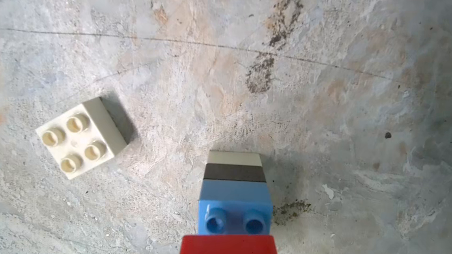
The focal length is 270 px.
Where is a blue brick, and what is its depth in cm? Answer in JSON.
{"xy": [235, 209], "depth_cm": 11.7}
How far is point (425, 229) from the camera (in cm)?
18.4
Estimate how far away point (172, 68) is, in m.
0.152
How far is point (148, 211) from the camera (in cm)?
18.0
